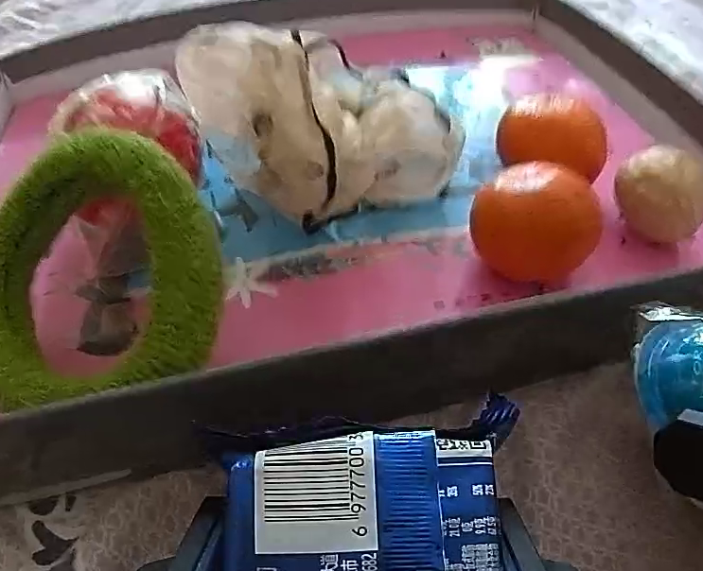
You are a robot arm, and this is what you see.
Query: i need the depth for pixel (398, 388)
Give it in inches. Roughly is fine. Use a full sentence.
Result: The distance from the camera to pixel (398, 388) is 5 inches.
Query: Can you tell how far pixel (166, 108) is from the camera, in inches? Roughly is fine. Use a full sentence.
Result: The depth of pixel (166, 108) is 6 inches.
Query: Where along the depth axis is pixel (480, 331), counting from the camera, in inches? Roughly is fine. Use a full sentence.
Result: Looking through the camera, pixel (480, 331) is about 5 inches away.
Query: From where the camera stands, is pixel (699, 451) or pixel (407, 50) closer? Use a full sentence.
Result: Looking at pixel (699, 451) and pixel (407, 50), what sits nearer the lens is pixel (699, 451).
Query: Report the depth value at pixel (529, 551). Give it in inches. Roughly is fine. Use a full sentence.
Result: The distance from the camera to pixel (529, 551) is 4 inches.
